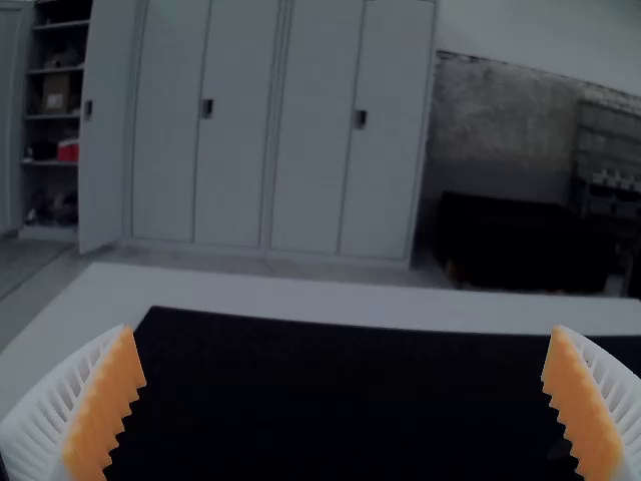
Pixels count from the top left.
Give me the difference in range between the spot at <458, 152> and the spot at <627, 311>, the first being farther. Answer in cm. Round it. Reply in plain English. Approximately 290 cm.
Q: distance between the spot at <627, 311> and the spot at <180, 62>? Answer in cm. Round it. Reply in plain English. Just about 309 cm.
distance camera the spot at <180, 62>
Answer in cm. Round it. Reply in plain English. The depth is 329 cm.
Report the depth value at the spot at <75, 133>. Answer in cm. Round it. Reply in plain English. Somewhere near 375 cm.
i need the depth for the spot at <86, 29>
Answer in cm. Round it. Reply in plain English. Around 353 cm.
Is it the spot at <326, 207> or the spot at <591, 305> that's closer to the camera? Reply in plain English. The spot at <591, 305> is closer.
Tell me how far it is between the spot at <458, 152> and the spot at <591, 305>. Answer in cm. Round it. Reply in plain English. Somewhere around 301 cm.
